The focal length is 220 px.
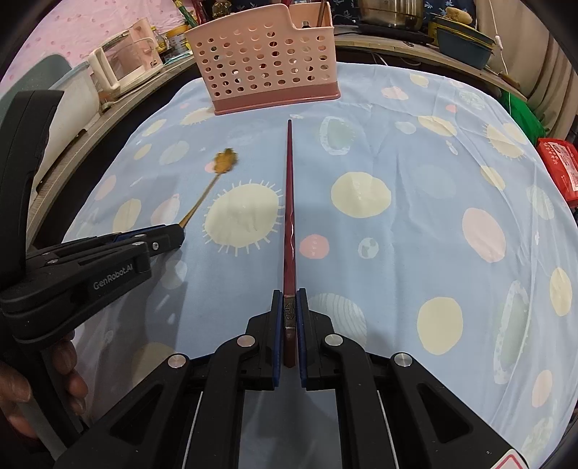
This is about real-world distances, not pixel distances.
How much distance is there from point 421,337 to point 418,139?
0.189m

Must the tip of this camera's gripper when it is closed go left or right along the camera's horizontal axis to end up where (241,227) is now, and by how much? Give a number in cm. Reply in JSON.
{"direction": "left", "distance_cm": 3.7}

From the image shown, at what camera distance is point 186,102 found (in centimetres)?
34.2

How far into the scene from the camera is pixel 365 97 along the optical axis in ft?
0.802

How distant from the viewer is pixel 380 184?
16.3 centimetres

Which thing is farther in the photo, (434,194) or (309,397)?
(434,194)

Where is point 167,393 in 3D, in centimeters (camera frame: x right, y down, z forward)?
(-3.6, 4.4, 4.7)

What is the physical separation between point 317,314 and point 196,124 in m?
0.312

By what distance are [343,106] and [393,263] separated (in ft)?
0.689

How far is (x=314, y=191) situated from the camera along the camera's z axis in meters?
0.170

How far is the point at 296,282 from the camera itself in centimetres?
13.5

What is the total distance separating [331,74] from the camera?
22.6 cm

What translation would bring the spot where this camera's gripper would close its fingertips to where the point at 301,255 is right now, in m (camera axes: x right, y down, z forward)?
(0.006, -0.028, 0.015)

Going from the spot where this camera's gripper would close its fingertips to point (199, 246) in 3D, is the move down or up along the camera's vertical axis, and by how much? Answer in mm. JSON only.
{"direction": "up", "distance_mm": 34}

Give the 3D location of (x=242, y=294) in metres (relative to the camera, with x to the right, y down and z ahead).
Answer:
(-0.030, 0.033, 0.135)

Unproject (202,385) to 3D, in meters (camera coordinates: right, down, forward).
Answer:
(-0.030, 0.048, 0.060)

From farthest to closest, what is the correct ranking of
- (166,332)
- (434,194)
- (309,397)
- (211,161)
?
(211,161)
(434,194)
(166,332)
(309,397)

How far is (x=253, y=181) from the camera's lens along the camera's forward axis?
0.187 meters

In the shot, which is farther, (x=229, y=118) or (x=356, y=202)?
(x=229, y=118)

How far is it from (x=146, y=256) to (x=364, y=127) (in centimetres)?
22.6

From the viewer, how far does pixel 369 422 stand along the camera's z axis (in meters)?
0.039

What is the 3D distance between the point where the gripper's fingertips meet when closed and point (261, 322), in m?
0.041

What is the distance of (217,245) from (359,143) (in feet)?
0.519

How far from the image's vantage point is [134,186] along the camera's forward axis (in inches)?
8.79

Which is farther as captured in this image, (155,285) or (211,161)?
(211,161)

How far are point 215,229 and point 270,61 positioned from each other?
220mm

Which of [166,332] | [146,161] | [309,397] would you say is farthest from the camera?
[146,161]
